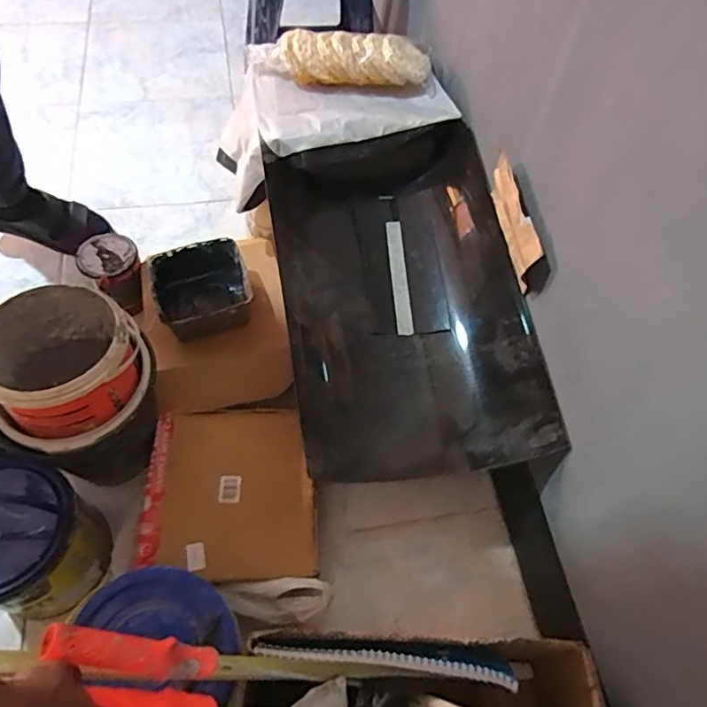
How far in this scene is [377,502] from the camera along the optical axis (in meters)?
0.931

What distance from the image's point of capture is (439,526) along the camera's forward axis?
940mm

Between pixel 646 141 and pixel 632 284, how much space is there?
0.143 metres

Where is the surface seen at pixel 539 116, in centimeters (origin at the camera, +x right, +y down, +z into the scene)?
(23.6, -30.1, 71.0)

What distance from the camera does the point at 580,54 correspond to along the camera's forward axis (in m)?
0.609

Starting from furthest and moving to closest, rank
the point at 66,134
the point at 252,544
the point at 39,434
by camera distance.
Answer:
the point at 66,134
the point at 252,544
the point at 39,434

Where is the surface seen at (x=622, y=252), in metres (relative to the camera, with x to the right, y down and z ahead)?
(0.284, -0.107, 0.599)

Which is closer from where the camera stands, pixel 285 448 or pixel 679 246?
pixel 679 246

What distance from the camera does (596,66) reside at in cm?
58.3

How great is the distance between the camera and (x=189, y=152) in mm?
1355

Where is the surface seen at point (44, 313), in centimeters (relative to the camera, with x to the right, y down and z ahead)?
(-44.1, -5.7, 77.8)

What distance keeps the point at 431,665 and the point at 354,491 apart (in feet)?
1.075

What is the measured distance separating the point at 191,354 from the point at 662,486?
71.2cm

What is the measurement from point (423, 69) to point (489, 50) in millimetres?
151

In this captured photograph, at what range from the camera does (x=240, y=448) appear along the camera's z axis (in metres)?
0.895

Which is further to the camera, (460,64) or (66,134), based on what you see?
(66,134)

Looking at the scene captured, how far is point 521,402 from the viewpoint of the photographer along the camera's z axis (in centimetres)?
79.4

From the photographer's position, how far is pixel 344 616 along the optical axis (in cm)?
86.4

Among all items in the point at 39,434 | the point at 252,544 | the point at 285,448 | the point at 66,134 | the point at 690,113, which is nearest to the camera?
the point at 690,113

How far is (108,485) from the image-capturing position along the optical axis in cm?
95.0

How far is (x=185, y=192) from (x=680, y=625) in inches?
47.87

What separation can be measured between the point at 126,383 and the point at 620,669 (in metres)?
0.708

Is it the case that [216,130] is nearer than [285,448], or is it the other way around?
[285,448]
